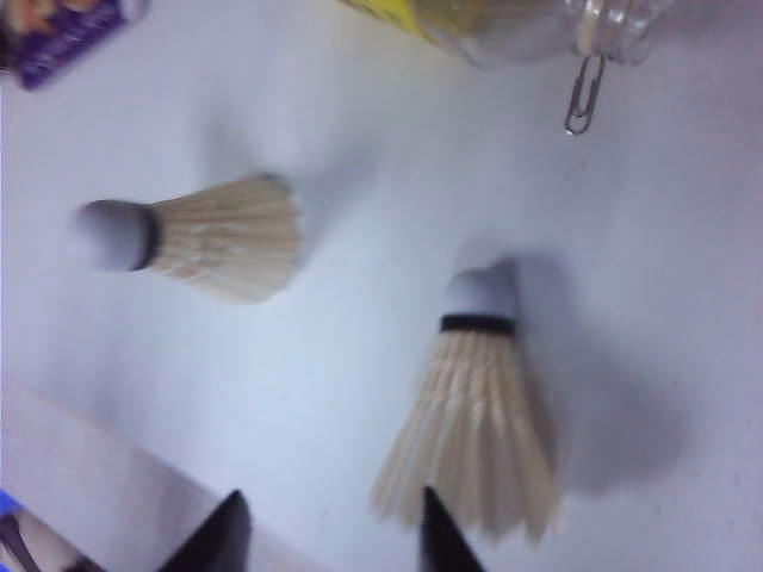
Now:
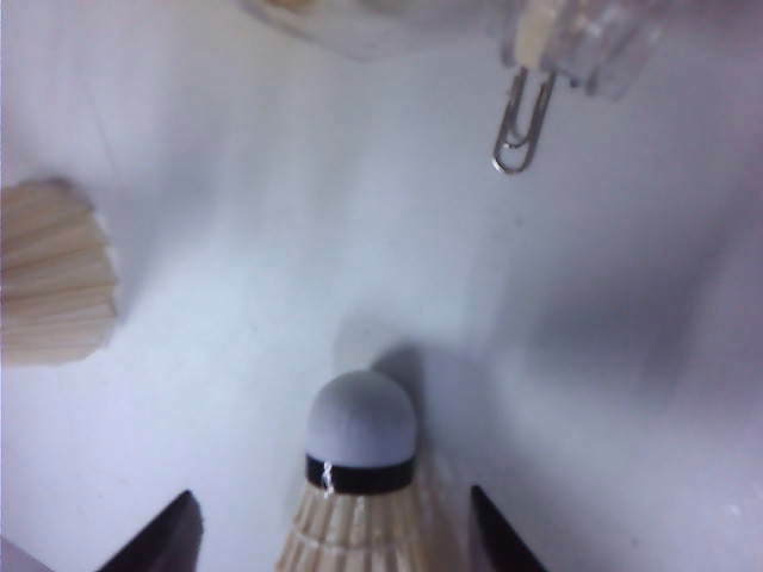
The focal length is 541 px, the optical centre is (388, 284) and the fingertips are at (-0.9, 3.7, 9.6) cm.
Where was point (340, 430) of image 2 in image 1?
[466, 293]
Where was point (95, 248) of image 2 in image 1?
[288, 216]
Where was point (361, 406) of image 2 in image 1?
[480, 280]
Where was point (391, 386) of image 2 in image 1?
[499, 275]
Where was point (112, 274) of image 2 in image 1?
[298, 233]
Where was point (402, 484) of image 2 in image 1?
[508, 331]
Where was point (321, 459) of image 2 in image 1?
[454, 313]
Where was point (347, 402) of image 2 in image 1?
[470, 278]
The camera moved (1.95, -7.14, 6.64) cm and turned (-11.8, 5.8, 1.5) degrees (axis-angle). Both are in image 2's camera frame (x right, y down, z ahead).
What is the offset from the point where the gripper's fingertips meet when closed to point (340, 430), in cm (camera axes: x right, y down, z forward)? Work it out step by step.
Match in image 1: (466, 293)
Lens distortion: small
Corrected for the turn = (466, 293) rotated by (11.8, -5.8, -1.5) degrees = (410, 179)
Parallax in y = 179 - 430 = -251 px
Pixels from centre = 179 - 284 = -105 px
Depth = (focal length * move down - pixels from centre * move ahead) / parallax = (541 * (-7.14) - (-105) * 6.64) / (-251) = (-3862.74 - (-697.2)) / (-251) = -3165.54 / (-251) = 12.6 cm
Right of the camera = (x - centre x) * depth / focal length = (340 - 388) * 12.6 / 541 = -1.1 cm
Down from the camera = (y - centre y) * depth / focal length = (430 - 284) * 12.6 / 541 = 3.4 cm
Offset = (right, down, depth) - fingertips = (-1.1, 3.4, 12.6) - (-0.9, 3.7, 9.6) = (-0.2, -0.3, 3.0) cm
Between the fingers? no
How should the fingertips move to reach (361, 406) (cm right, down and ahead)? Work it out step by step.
Match in image 1: (480, 280)
Lens distortion: small
Corrected for the turn = (480, 280) rotated by (11.8, -5.8, -1.5) degrees = (424, 166)
Parallax in y = 166 - 406 = -240 px
Pixels from centre = 166 - 284 = -118 px
Depth = (focal length * move down - pixels from centre * move ahead) / parallax = (541 * (-7.14) - (-118) * 6.64) / (-240) = (-3862.74 - (-783.52)) / (-240) = -3079.22 / (-240) = 12.8 cm
Right of the camera = (x - centre x) * depth / focal length = (361 - 388) * 12.8 / 541 = -0.6 cm
Down from the camera = (y - centre y) * depth / focal length = (406 - 284) * 12.8 / 541 = 2.9 cm
Offset = (right, down, depth) - fingertips = (-0.6, 2.9, 12.8) - (-0.9, 3.7, 9.6) = (0.3, -0.8, 3.2) cm
Between the fingers? no
